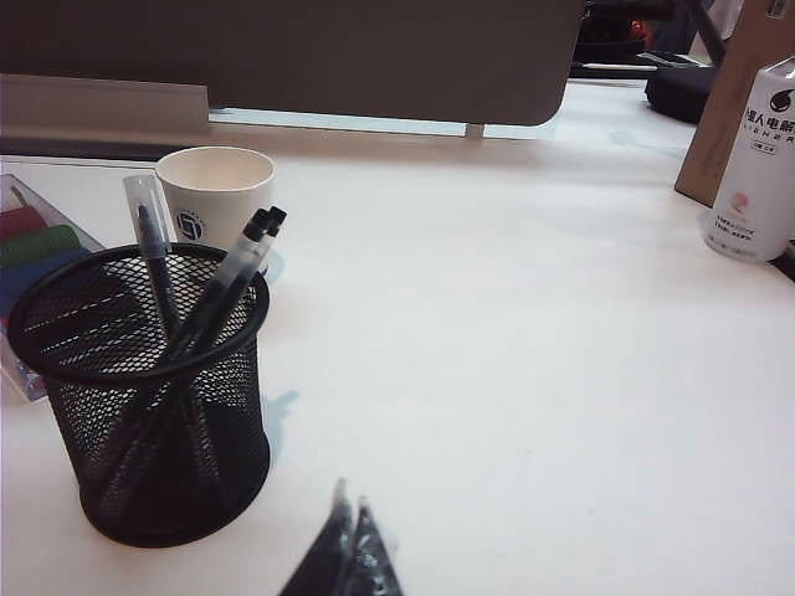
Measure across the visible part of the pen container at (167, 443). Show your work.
True span ≈ 12.7 cm
Edge pixels: (110, 249), (228, 522)
Span in the image = sqrt((228 - 110)^2 + (522 - 249)^2) = 297 px
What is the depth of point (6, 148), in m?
0.572
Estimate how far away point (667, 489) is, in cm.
28.4
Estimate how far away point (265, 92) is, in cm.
66.2
